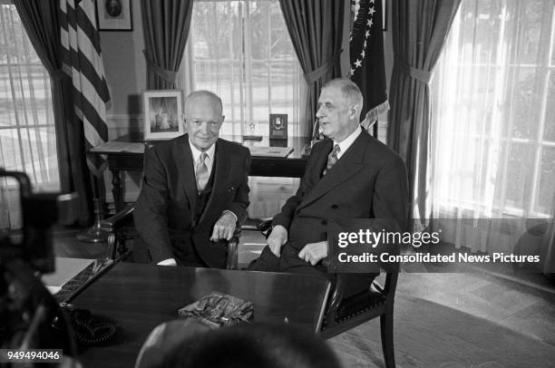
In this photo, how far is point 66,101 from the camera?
4.84 m

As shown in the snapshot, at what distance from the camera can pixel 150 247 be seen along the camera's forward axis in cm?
262

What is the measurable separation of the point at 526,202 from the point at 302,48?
2107mm

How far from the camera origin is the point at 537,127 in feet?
12.7

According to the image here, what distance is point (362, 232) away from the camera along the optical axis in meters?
2.61

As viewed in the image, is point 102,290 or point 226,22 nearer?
point 102,290

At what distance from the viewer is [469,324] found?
312 centimetres

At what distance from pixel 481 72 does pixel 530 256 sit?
1390 millimetres

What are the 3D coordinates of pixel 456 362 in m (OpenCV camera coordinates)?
(0.88, 0.87, 2.74)

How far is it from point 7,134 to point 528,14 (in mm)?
4254

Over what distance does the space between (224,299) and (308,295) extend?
0.34m

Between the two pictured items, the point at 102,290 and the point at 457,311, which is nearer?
the point at 102,290

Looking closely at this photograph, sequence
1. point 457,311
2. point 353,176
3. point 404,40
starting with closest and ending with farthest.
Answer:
1. point 353,176
2. point 457,311
3. point 404,40

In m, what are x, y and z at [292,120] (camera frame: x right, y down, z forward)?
(0.13, -0.56, 4.91)

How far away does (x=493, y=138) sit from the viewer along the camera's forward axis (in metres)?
4.11

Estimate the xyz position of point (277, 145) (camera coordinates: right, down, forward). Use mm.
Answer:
(3, -295, 4266)

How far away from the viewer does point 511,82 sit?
12.9 feet

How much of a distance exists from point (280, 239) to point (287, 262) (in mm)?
115

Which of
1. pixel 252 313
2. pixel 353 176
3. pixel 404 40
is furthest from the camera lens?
pixel 404 40

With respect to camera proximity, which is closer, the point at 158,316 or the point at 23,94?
the point at 158,316

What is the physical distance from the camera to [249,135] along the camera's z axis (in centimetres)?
462

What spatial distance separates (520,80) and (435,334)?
6.47ft

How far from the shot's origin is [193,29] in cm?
488
